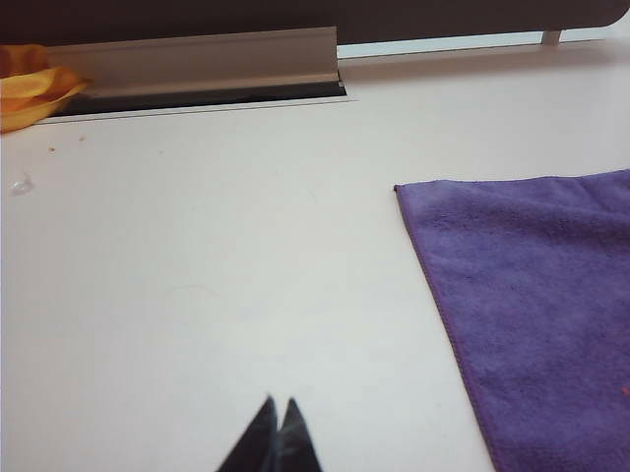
The gripper's remaining advance to be level with the cloth @ 526,258 is 175mm.
The cloth @ 526,258 is positioned to the gripper's right.
